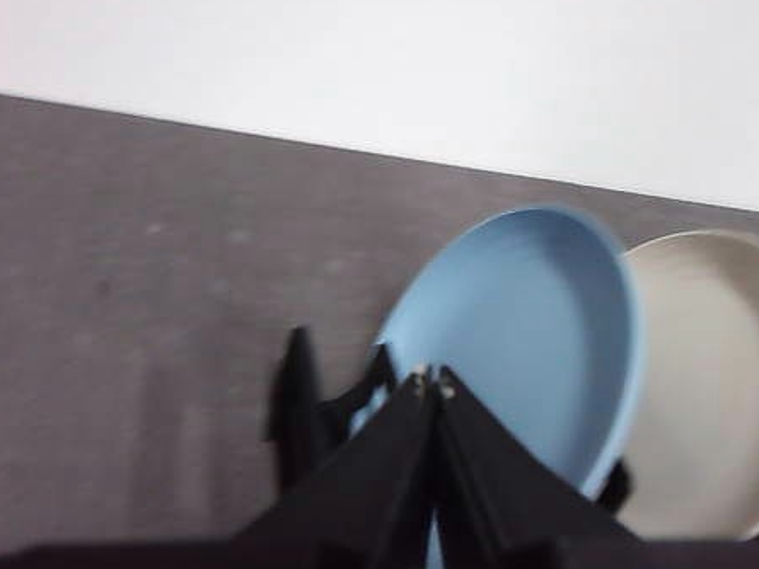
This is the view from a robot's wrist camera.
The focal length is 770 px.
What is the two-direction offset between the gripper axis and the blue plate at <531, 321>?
Right 56 mm; down 127 mm.
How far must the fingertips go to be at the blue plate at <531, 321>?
311 mm.
